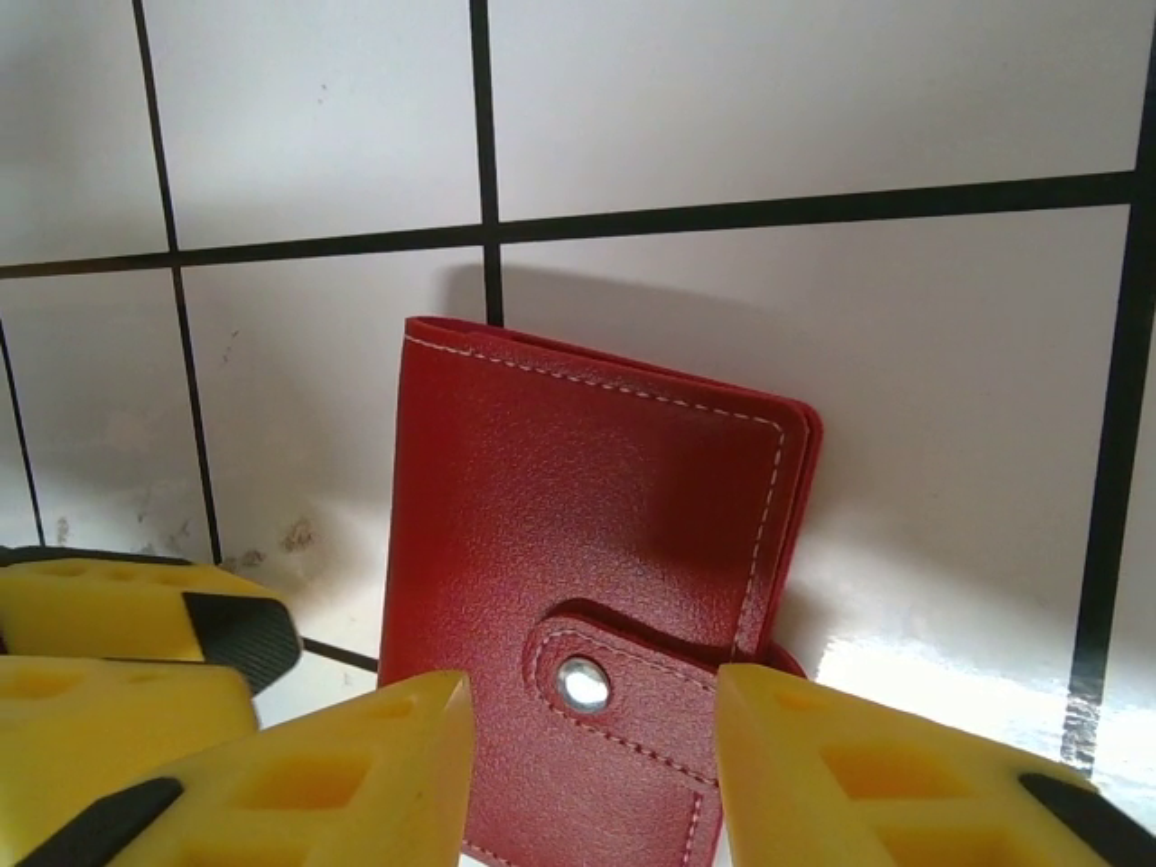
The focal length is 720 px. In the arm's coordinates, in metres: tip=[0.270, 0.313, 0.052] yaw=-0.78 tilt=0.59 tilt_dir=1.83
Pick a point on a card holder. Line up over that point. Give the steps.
Card holder: at (578, 524)
Where the gripper would land: (665, 634)
Gap right in the image ≈ -0.015 m
Gap up in the image ≈ 0.016 m
Image right, in the arm's axes = (cos(yaw), sin(yaw)) = (cos(-0.78), sin(-0.78)) = (0.711, -0.703)
Image up, in the arm's axes = (-sin(yaw), cos(yaw)) = (0.703, 0.711)
Move = gap right * image right + gap up * image up = -0.015 * (0.711, -0.703) + 0.016 * (0.703, 0.711) = (0.001, 0.022) m
Target = tip + move = (0.270, 0.313) + (0.001, 0.022) = (0.271, 0.335) m
Distance to move = sqrt(0.001^2 + 0.022^2) = 0.022 m
Already lined up (within 0.02 m)? 0.022 >= 0.02, so no
